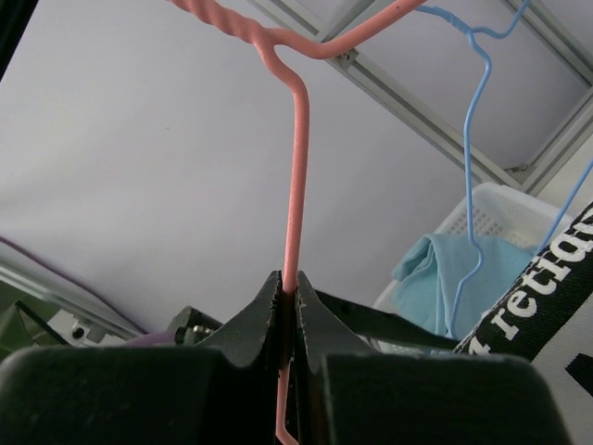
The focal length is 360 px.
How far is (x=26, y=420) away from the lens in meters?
0.029

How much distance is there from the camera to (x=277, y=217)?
2.545 feet

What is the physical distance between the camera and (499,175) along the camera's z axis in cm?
66.0

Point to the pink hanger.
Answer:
[296, 176]

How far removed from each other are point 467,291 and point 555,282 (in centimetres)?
40.2

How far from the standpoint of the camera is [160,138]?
27.83 inches

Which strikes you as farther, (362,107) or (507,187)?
(362,107)

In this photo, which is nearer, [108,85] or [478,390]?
[478,390]

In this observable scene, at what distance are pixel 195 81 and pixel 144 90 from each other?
0.319ft

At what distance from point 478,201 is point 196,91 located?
56.8 centimetres

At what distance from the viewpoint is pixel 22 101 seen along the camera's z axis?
0.666m

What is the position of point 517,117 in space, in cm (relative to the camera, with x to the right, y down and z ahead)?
(46.4, -22.7, 75.3)

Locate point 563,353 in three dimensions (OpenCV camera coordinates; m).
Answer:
(0.091, 0.043, 0.122)

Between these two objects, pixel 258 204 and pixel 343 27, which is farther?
pixel 258 204

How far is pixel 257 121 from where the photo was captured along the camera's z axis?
0.707 meters

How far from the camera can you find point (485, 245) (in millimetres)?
532

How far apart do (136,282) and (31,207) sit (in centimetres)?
25.7

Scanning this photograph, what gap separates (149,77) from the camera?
0.668 meters
